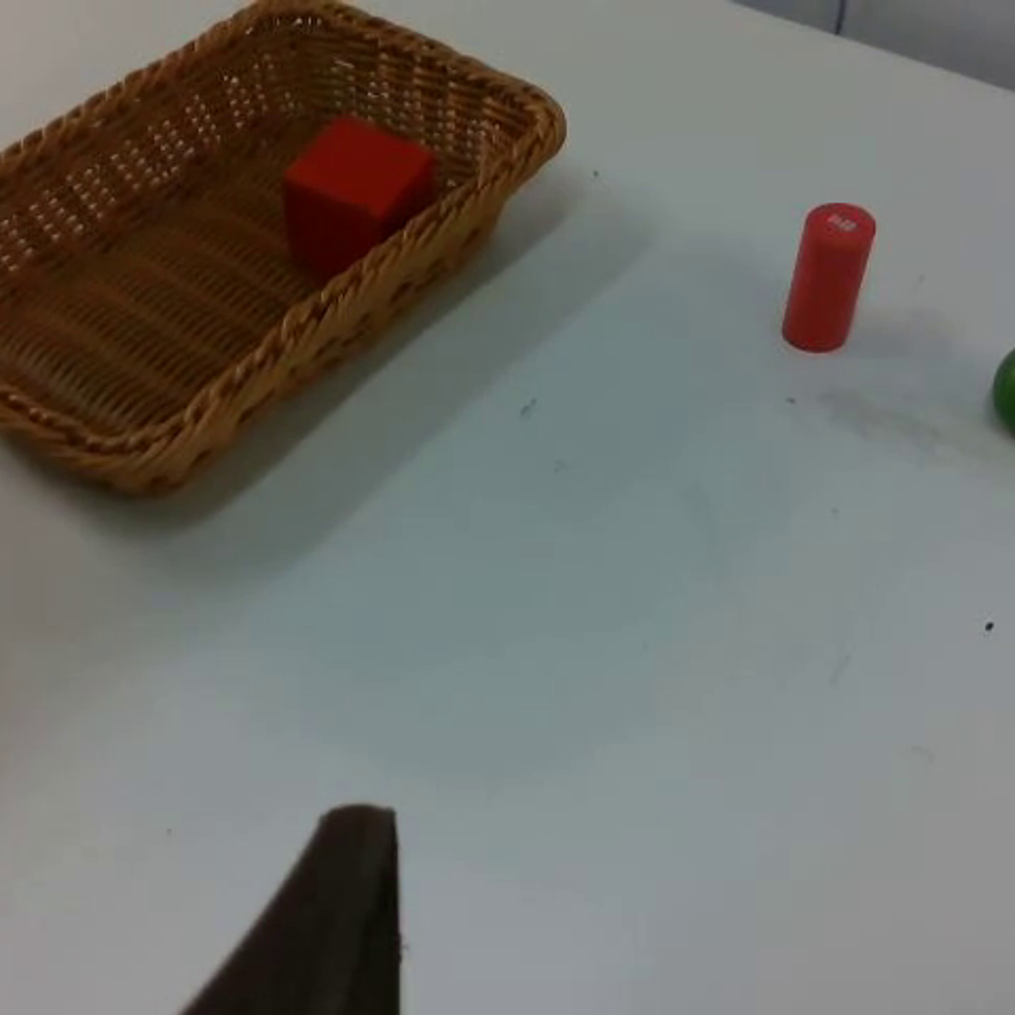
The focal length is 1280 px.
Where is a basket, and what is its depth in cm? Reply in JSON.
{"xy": [98, 286], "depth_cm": 60.0}
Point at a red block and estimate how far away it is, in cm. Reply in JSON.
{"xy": [360, 180], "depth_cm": 56.1}
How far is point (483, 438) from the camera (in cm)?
54.8
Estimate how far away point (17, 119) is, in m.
0.718
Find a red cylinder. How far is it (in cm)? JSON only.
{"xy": [840, 231], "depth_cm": 53.4}
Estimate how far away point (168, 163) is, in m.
0.635
